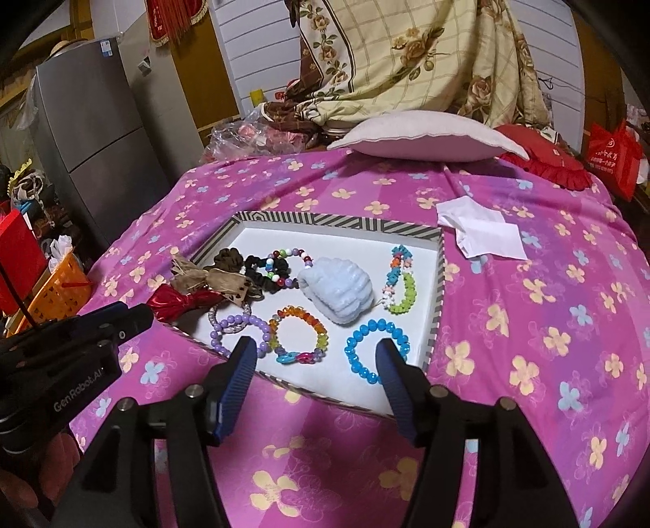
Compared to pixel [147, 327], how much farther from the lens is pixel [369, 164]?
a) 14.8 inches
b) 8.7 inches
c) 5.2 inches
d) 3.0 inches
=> a)
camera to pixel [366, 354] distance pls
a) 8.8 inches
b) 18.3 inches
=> a)
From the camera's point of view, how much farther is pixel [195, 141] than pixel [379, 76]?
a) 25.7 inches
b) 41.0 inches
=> a)
